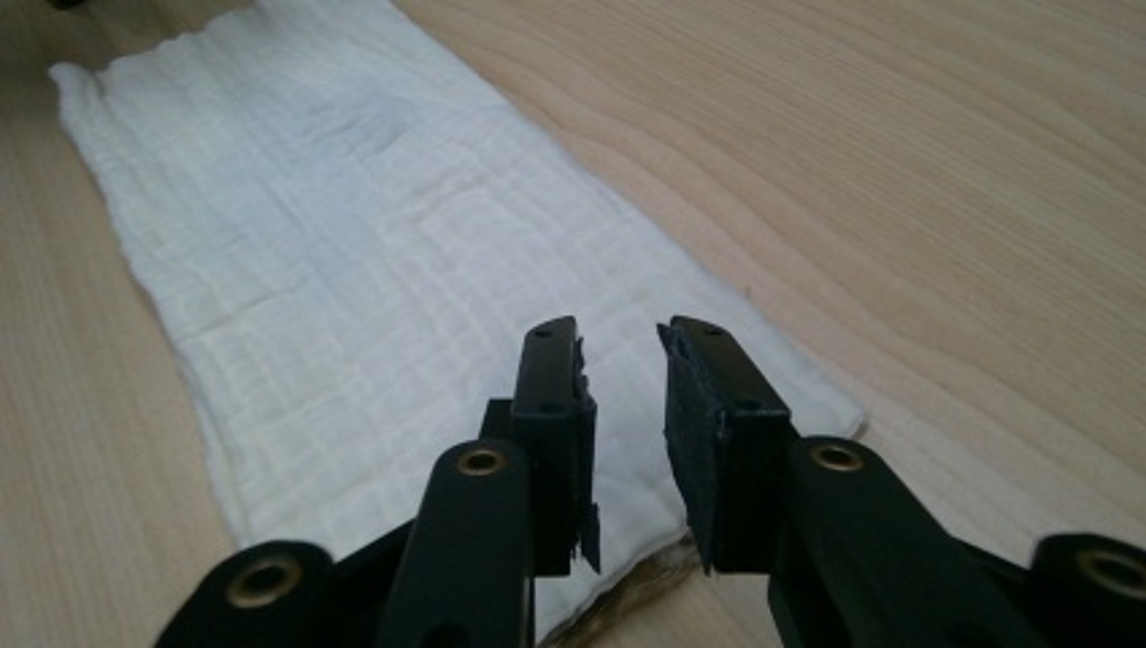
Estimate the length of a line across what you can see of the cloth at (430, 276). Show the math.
Physical size ≈ 15.3 cm
Edges: (227, 520), (548, 137)
Size in pixels = sqrt((548 - 227)^2 + (520 - 137)^2) = 500 px
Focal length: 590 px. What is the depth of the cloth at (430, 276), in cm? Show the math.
Depth = focal length * physical size / size in pixels = 590 * 15.3 / 500 = 18.1 cm
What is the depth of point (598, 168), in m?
0.20
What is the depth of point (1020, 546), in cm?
13.0
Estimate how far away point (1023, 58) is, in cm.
21.2
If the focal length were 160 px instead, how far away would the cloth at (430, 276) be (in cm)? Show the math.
Depth = focal length * physical size / size in pixels = 160 * 15.3 / 500 = 4.9 cm
